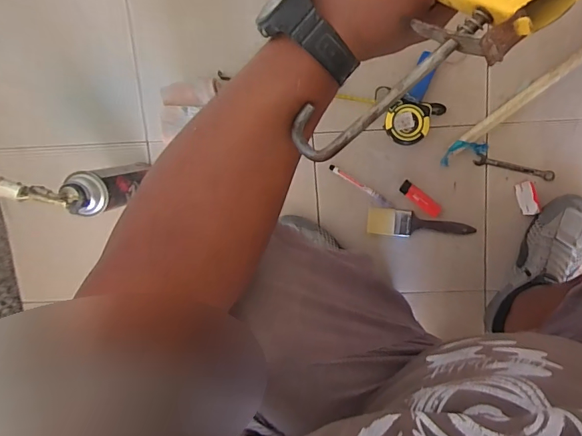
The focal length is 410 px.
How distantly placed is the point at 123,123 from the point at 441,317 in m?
0.709

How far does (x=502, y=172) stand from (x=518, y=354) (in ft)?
1.478

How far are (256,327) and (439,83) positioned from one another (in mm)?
525

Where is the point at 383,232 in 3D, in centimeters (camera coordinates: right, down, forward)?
(16.9, 2.5, 72.2)

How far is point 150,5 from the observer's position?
73.4cm

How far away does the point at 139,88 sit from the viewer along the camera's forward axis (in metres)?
0.769

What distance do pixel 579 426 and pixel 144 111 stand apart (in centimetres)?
77.3

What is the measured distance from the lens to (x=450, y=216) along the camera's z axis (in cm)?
71.0

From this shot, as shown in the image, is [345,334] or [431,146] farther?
[431,146]

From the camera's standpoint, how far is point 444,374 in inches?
12.10

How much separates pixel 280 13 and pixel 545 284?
1.883ft

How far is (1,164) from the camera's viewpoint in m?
0.825

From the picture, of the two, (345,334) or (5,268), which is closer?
(345,334)

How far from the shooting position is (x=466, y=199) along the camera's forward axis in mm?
694

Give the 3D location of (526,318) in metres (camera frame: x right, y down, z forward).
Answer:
(0.376, 0.161, 0.612)

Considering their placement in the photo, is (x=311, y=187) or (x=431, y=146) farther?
(x=311, y=187)

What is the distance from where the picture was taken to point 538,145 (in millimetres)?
655

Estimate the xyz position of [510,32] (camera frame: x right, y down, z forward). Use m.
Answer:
(0.112, -0.095, 0.194)

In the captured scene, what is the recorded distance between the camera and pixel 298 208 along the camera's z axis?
2.475 ft

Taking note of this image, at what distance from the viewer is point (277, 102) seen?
0.274 metres

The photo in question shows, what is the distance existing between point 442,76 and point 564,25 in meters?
0.203

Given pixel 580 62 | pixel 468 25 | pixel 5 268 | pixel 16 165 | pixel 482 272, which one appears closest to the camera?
pixel 468 25

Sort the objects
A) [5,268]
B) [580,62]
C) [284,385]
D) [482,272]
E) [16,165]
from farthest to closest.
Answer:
[5,268] → [16,165] → [482,272] → [580,62] → [284,385]
